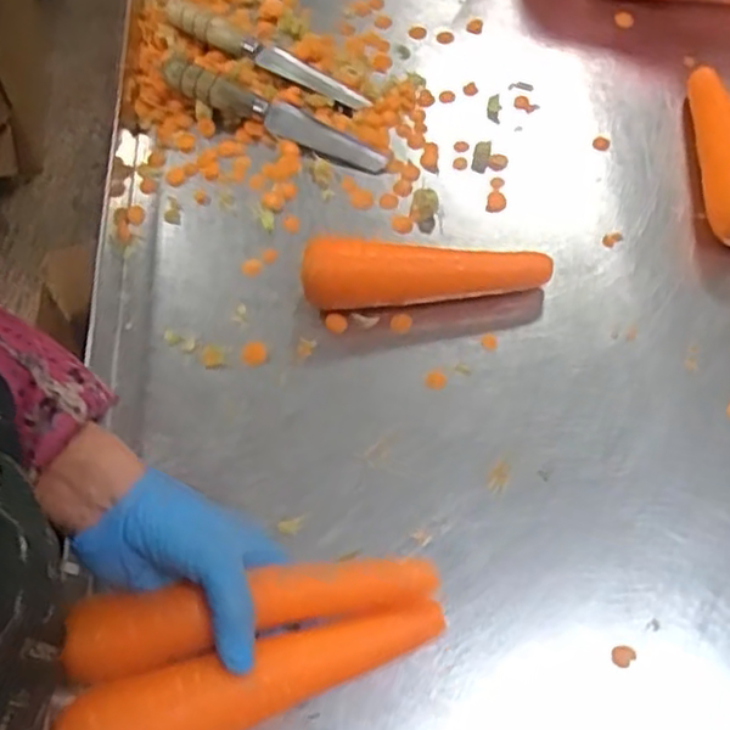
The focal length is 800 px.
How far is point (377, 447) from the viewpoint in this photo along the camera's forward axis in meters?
0.552

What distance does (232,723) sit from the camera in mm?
395

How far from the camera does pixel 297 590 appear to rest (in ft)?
1.413

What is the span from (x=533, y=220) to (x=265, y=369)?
24.1 centimetres

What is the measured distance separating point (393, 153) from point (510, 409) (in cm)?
23.7

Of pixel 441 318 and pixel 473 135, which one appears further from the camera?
pixel 473 135

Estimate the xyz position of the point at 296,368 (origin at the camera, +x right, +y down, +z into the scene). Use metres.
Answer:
(-0.050, 0.003, 0.582)

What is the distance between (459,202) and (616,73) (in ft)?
0.652

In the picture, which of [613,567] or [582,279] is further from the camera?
[582,279]

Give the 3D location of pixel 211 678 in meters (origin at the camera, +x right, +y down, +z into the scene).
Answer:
(-0.079, 0.160, 0.401)

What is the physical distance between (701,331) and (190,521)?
0.403m

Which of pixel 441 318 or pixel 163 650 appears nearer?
pixel 163 650

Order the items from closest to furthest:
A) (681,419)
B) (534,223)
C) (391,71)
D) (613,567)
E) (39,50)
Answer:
(613,567) → (681,419) → (534,223) → (391,71) → (39,50)

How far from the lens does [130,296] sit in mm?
616

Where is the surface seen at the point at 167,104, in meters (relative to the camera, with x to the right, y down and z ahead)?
(-0.167, -0.220, 0.693)

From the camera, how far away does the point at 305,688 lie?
410 mm

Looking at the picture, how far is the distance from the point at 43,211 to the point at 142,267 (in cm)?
133.0

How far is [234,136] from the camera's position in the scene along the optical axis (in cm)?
68.4

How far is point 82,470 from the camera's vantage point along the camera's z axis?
418mm

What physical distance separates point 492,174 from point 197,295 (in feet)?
0.831

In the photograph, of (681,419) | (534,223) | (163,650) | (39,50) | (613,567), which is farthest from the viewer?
(39,50)

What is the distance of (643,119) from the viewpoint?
0.678 m

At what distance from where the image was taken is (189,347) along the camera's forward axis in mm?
588
